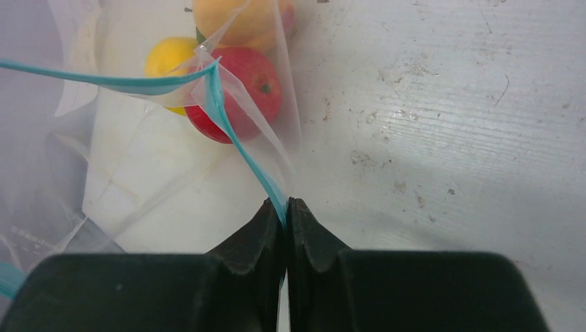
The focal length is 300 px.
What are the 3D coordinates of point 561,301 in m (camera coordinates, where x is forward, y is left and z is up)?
(0.165, -0.150, -0.076)

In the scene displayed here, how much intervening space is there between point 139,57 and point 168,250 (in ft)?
0.895

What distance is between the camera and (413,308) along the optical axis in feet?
0.098

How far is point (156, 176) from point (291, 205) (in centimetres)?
30.4

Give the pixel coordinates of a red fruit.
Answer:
[259,83]

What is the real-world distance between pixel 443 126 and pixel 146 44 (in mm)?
395

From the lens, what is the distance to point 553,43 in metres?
0.169

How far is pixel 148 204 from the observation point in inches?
15.49

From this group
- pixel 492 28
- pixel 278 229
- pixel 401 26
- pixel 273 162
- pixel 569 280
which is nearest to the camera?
pixel 278 229

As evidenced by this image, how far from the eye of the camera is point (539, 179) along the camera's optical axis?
0.562 feet

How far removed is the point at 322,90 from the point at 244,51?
0.070 meters

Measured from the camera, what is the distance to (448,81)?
199mm

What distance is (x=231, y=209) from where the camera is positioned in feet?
1.023

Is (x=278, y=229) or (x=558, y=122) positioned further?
(x=558, y=122)

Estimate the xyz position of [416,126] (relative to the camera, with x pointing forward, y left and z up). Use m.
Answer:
(0.210, -0.088, 0.027)

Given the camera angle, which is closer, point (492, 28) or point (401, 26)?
point (492, 28)

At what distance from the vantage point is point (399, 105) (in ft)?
0.712

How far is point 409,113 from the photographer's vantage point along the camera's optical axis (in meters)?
0.213
